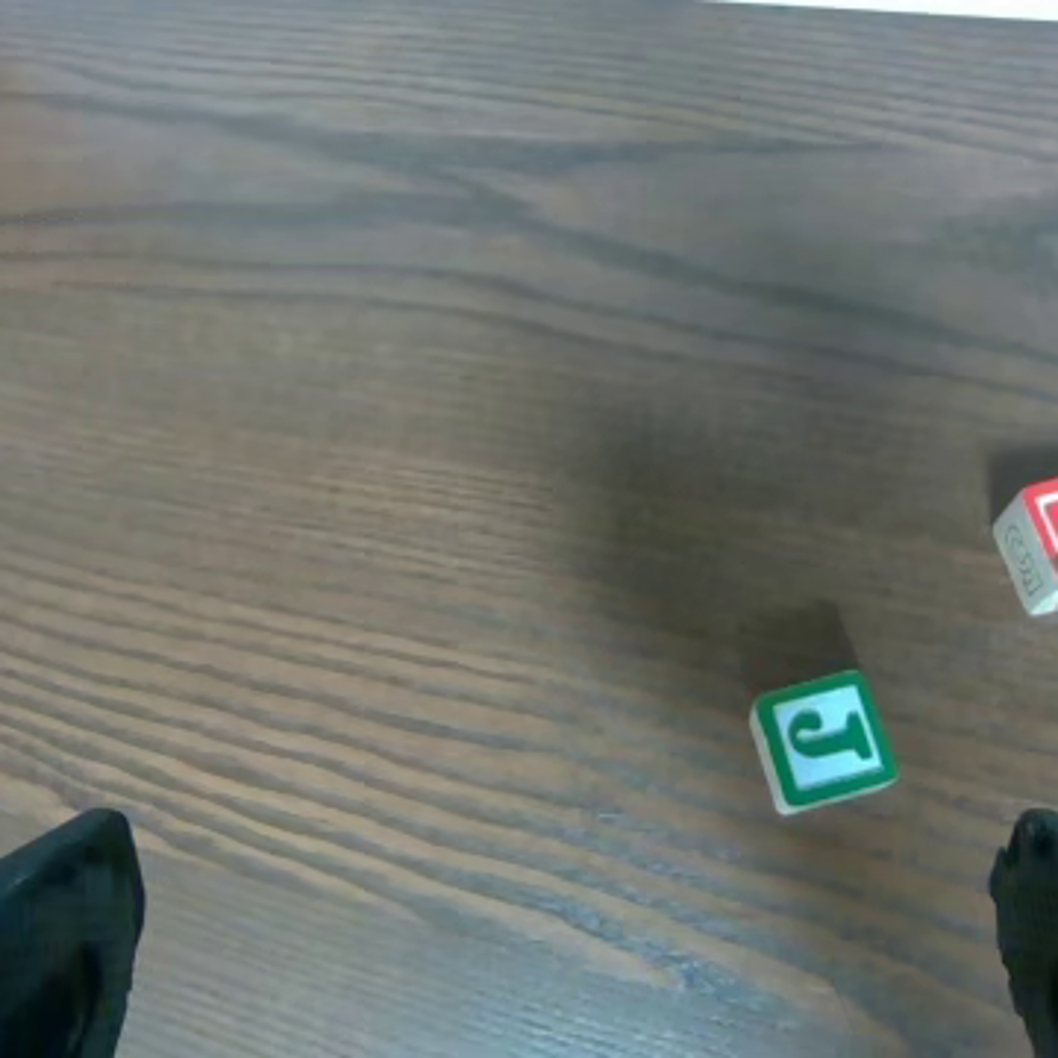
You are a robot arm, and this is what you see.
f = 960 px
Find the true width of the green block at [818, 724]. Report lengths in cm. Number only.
3.2
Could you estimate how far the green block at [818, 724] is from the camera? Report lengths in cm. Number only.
24.9
